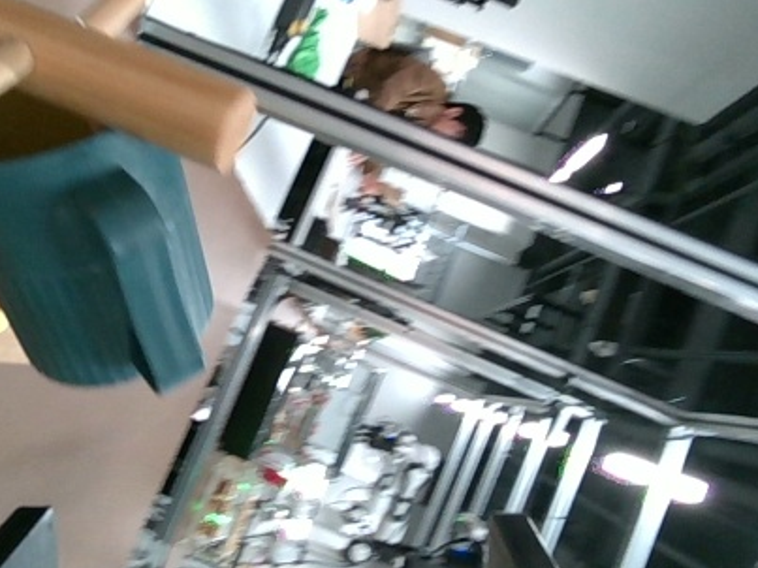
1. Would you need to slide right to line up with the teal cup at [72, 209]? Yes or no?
no
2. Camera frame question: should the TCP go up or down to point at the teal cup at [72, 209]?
up
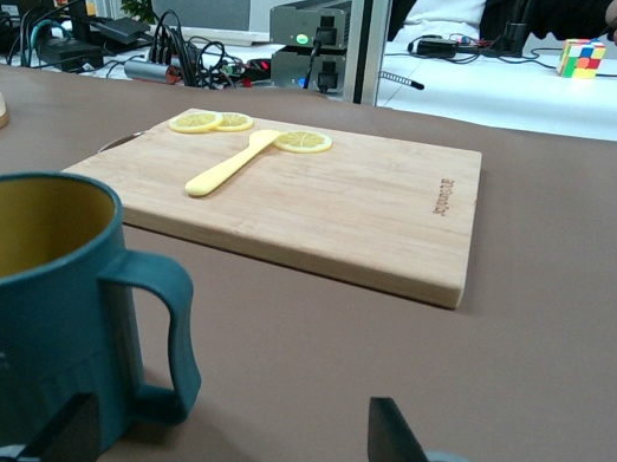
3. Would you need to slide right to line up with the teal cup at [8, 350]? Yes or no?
no
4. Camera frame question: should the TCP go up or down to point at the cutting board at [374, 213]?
up
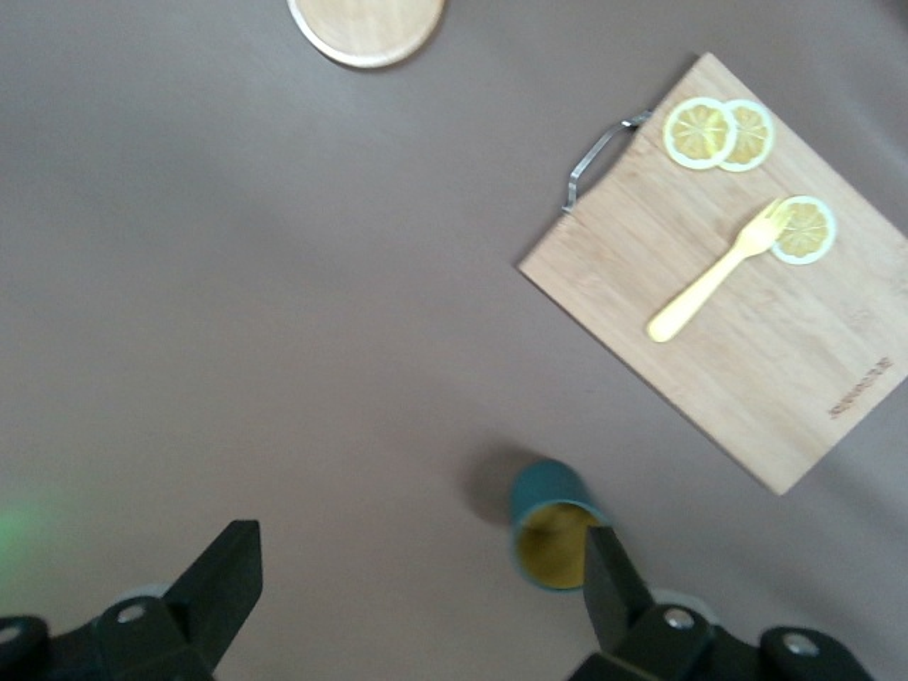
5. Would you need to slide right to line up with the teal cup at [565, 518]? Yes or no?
yes
